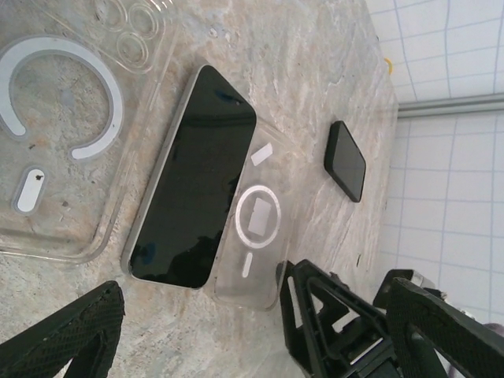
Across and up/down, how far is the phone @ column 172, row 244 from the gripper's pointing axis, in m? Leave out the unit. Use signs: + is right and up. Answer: (-0.052, -0.046)
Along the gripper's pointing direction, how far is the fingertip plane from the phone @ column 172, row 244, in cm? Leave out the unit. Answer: 8.7
